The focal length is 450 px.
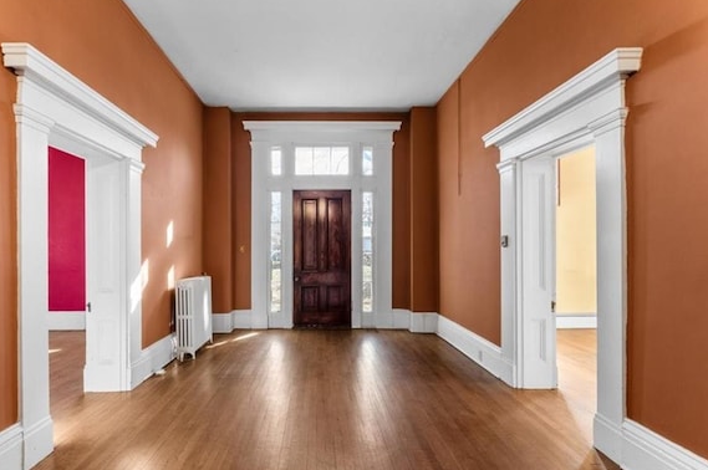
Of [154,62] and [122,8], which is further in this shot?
[154,62]

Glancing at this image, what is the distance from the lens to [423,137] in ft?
24.5

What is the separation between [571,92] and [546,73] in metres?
0.68

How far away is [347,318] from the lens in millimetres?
7694

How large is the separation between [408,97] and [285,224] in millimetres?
2836

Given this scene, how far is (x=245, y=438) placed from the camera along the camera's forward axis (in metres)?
3.17

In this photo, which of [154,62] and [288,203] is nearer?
[154,62]

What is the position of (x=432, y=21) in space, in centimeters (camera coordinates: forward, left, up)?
(463, -78, 214)

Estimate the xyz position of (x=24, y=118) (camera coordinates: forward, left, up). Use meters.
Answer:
(2.69, 2.01, 0.71)

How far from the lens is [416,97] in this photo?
6985 millimetres

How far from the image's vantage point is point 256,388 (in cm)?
432

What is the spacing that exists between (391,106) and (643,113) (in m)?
4.97

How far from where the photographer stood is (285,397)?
13.4 ft

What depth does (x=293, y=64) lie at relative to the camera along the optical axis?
18.3ft

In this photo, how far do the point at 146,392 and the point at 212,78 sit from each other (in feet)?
13.3

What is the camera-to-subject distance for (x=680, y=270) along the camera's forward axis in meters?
2.47

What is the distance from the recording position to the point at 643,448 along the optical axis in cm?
265

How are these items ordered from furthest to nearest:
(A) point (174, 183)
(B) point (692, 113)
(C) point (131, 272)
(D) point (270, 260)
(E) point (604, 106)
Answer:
(D) point (270, 260), (A) point (174, 183), (C) point (131, 272), (E) point (604, 106), (B) point (692, 113)

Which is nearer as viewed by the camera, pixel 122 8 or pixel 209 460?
pixel 209 460

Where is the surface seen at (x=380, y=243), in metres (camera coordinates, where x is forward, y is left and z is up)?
(7.70, -0.44, -0.14)

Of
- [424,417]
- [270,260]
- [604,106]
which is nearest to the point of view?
[604,106]

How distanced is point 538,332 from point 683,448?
6.64 feet

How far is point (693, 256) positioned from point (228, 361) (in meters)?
4.66
